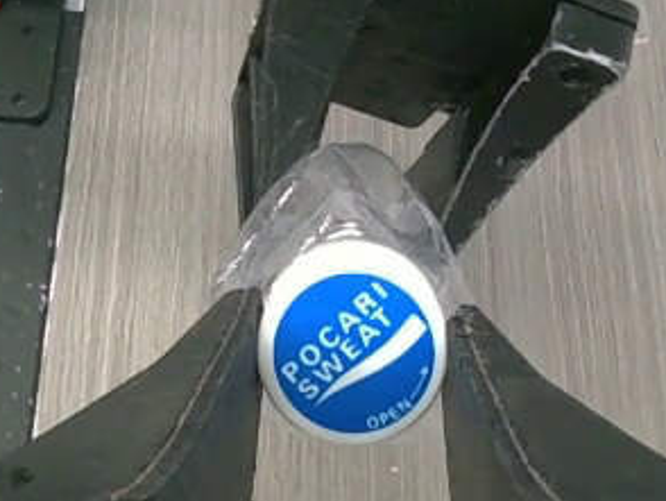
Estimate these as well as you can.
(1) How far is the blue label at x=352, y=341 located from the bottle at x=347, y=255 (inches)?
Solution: 0.5
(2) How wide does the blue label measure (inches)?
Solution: 0.9
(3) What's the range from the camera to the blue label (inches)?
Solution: 5.1
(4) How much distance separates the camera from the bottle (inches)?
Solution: 5.1
